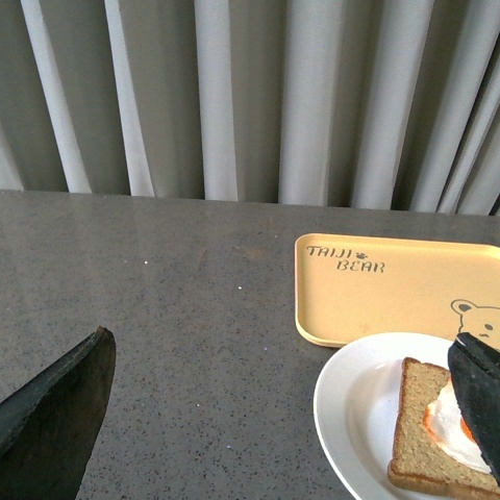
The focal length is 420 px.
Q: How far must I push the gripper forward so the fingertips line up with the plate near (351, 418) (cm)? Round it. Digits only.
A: 16
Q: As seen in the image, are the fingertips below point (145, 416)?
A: no
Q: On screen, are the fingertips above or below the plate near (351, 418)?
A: above
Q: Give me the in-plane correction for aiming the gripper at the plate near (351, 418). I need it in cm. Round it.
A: 8 to the right, 22 down
